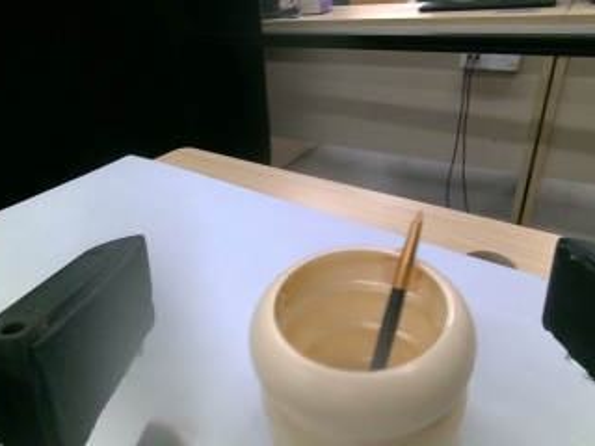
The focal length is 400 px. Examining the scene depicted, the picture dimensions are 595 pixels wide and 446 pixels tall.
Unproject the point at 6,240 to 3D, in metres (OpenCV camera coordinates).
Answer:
(-0.324, 0.020, 0.456)

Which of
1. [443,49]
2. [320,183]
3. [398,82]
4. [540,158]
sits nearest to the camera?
[320,183]

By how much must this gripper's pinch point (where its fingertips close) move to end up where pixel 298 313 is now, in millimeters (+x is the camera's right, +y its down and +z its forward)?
(-12, 41, 108)

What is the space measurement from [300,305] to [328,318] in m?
0.026

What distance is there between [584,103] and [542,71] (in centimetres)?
15.6

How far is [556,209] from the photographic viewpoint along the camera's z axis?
1.427 metres

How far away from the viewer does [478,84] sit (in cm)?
129.5

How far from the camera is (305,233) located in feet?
1.356

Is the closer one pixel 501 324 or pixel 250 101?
pixel 501 324

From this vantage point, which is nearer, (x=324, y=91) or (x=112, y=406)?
(x=112, y=406)

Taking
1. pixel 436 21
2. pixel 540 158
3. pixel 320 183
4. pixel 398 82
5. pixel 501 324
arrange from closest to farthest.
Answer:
1. pixel 501 324
2. pixel 320 183
3. pixel 436 21
4. pixel 540 158
5. pixel 398 82

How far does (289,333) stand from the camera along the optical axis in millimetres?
222

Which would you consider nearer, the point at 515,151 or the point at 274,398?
the point at 274,398

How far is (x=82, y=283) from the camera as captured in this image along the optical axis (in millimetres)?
66

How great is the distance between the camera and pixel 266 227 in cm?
42.7

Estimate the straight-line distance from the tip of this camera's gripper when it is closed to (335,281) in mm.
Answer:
112

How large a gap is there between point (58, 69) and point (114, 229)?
0.956 m

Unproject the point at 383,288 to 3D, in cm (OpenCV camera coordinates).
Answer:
(4.8, 3.6, 22.1)

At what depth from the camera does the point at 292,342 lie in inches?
8.97

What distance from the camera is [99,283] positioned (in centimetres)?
6.7

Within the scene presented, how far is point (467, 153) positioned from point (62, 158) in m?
1.329

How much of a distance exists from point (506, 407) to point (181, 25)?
4.965 ft

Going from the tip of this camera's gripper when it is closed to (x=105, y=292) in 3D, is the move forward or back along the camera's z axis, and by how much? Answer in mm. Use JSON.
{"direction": "back", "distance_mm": 44}

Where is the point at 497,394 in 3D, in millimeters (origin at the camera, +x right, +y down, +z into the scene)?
(122, 105, 241)

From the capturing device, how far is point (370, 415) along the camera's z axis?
15.1cm

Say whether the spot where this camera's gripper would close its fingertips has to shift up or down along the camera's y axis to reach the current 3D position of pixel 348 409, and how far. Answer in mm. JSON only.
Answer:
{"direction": "down", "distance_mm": 62}

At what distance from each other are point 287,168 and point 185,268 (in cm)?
182.6
